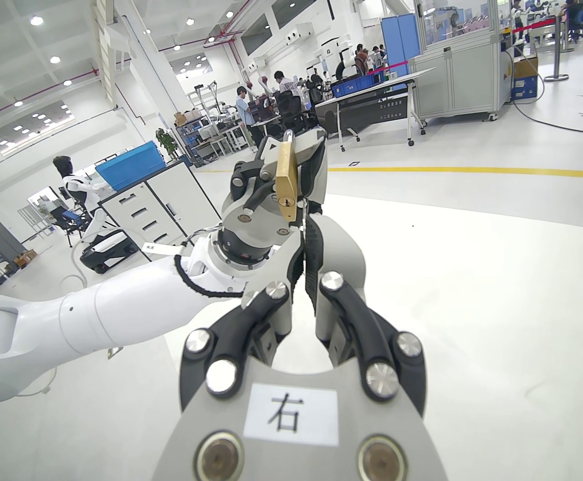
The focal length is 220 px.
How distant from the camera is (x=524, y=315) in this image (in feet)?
0.856

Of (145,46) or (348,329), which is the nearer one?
(348,329)

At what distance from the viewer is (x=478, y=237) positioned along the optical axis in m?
0.379

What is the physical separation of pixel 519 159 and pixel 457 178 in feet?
1.521

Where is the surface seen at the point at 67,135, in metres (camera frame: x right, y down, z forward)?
(-5.142, -2.108, 4.435)

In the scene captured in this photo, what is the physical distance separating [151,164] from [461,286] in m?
2.478

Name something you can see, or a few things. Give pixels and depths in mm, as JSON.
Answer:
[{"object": "brass lock", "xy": [288, 181], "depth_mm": 134}, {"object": "keyhole", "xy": [286, 201], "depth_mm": 148}]

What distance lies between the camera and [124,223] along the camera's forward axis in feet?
7.004

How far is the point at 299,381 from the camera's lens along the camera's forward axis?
5.9cm

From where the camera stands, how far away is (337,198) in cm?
66.9

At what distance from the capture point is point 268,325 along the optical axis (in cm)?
7.9

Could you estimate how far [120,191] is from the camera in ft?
6.624

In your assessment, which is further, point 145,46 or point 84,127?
point 84,127

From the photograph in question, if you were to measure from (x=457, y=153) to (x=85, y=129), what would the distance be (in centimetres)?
703.2

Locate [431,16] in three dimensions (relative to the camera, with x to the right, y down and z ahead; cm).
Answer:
(138.3, -220.2, 208.6)

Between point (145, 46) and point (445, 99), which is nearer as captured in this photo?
point (445, 99)

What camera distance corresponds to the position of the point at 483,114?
2506 mm

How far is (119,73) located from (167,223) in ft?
16.827
